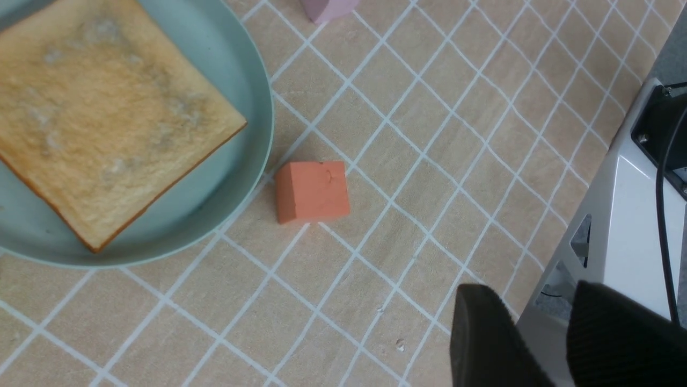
[request] What gripper opening do I need for the orange-red block? Roughly is fine.
[reply] I'd estimate 45 millimeters.
[request] Please give distance of the orange-red block @ [311, 180] from the mint-green plate @ [199, 23]. Roughly is fine.
[reply] Roughly 126 millimeters in a straight line.
